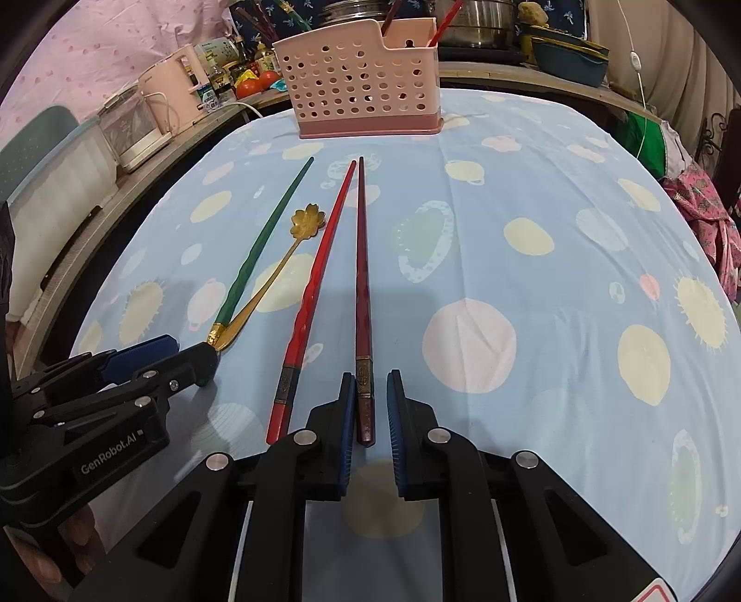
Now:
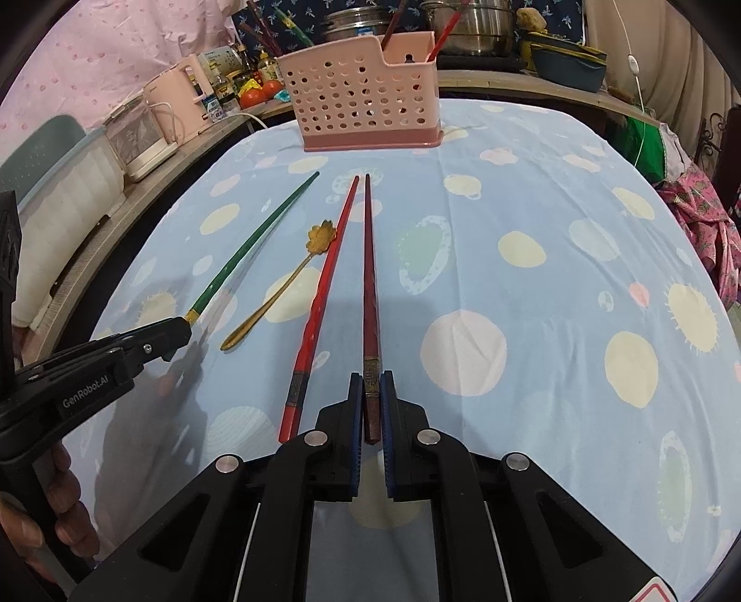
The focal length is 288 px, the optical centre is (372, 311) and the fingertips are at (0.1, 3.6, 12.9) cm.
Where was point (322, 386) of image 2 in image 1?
[315, 380]
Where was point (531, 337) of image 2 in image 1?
[542, 329]
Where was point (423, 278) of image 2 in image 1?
[424, 265]
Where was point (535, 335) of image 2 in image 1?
[546, 327]
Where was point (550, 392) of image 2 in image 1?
[563, 388]
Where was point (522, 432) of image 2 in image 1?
[534, 430]
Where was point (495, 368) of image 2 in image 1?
[504, 362]
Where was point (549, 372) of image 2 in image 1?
[561, 366]
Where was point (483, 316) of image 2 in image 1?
[490, 305]
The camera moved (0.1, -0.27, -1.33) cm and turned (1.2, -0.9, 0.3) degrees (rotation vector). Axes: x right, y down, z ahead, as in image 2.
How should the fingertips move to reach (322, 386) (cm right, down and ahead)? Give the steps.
Same point in image 1: (315, 380)
Lens distortion: small
Corrected for the turn = (315, 380) rotated by (-1.2, 0.9, -0.3) degrees = (320, 386)
Shift in x = 320 - 322 = -2 px, too small to triangulate
Depth by eye ≈ 14.5 cm
Right of the camera = (x - centre x) · depth / focal length = (322 - 372) · 14.5 / 288 = -2.5 cm
Down from the camera = (y - centre y) · depth / focal length = (386 - 311) · 14.5 / 288 = 3.8 cm
From the fingertips = (right, down, depth) - fingertips = (-2.5, 3.8, 14.5) - (0.1, 3.6, 12.9) = (-2.6, 0.2, 1.6) cm
Between the fingers? maybe
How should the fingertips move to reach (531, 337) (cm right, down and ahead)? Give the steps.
Same point in image 1: (542, 329)
Lens distortion: noticeable, but triangulation still works here
Corrected for the turn = (542, 329) rotated by (-1.2, 0.9, -0.3) degrees = (549, 334)
Shift in x = 549 - 531 = 18 px
Pixels from centre = 549 - 372 = 177 px
Depth = (focal length · move right - pixels from centre · move ahead) / shift = (288 · 0.1 - 177 · (-1.33)) / 18 = (28.8 - (-235.41)) / 18 = 264.21 / 18 = 14.7 cm
Right of the camera ≈ 9.2 cm
Down from the camera ≈ 1.5 cm
From the fingertips = (right, down, depth) - fingertips = (9.2, 1.5, 14.7) - (0.1, 3.6, 12.9) = (9.1, -2.1, 1.8) cm
Between the fingers? no
